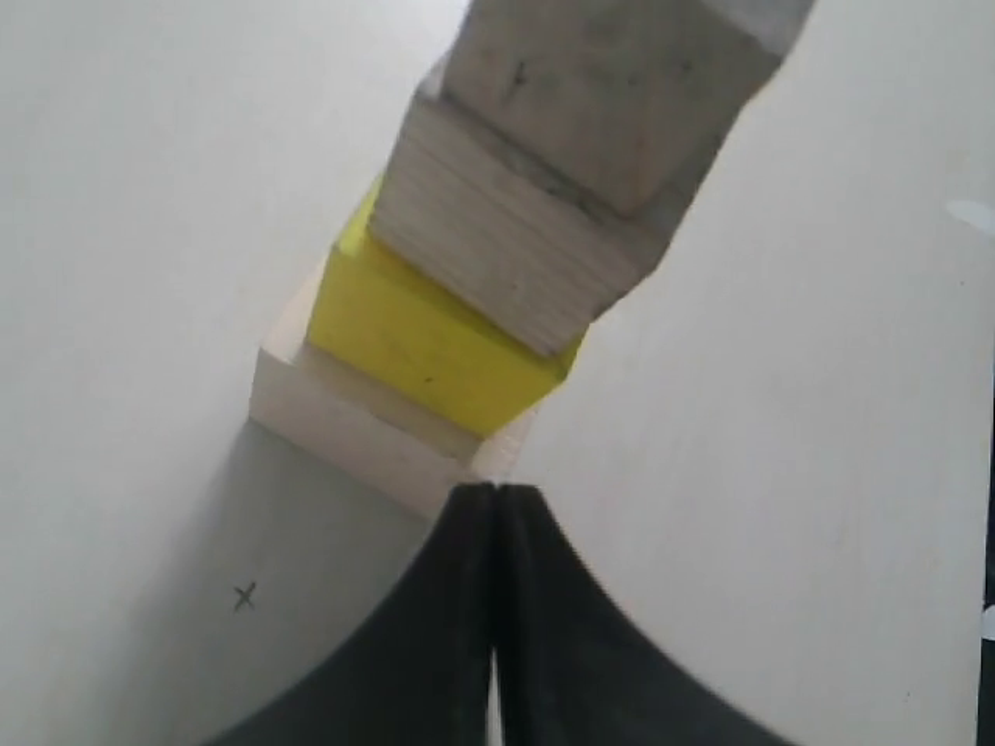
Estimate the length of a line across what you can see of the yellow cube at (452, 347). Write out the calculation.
Real span ≈ 6.0 cm
Opposite edges: (329, 256), (530, 406)
Apparent span = √((530 - 329)² + (406 - 256)²) = 251 px
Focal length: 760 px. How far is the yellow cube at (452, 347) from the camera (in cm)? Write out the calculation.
Distance from the camera = focal length · real span / apparent span = 760 · 6.0 / 251 = 18.2 cm
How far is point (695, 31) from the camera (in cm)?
9.3
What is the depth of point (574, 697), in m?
0.065
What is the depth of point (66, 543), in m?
0.249
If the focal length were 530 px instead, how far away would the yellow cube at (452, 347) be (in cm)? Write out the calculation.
Distance from the camera = focal length · real span / apparent span = 530 · 6.0 / 251 = 12.7 cm
